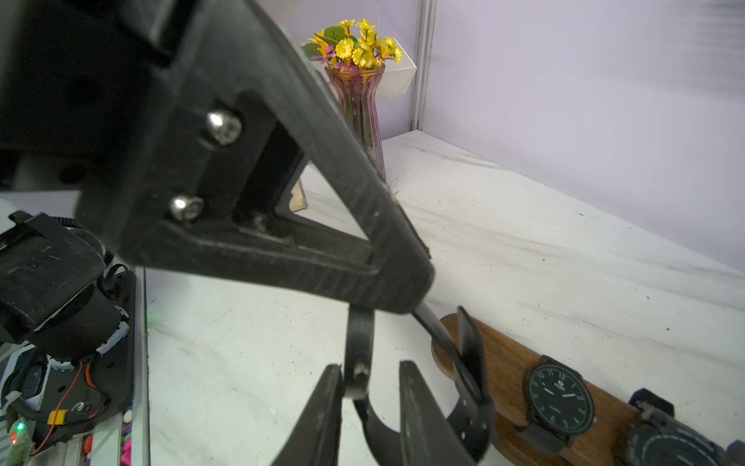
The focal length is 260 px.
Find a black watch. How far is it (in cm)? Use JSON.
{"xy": [557, 393], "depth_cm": 18.0}
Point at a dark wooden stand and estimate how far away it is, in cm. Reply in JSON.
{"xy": [510, 358], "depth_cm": 20.4}
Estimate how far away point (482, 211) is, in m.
0.487
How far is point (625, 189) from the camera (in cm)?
46.3
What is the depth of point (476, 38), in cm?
60.1
